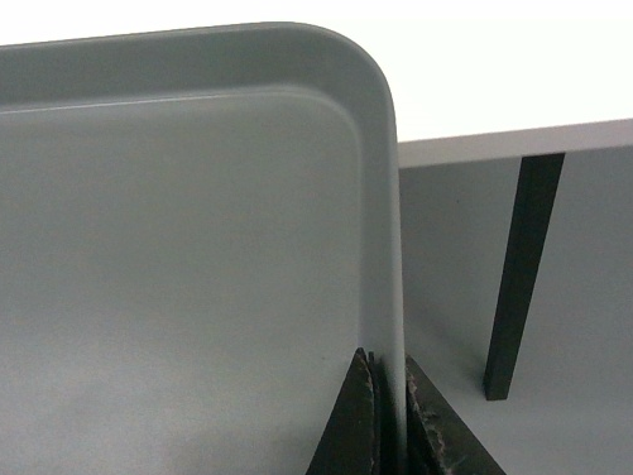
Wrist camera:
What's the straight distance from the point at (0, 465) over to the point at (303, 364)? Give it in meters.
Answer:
0.065
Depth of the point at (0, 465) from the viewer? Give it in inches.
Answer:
4.0
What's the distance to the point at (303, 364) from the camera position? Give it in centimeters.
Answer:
10.6
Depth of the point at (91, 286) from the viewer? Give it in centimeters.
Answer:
12.1
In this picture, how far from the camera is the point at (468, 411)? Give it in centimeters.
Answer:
85.5
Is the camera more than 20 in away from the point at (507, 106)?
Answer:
No.
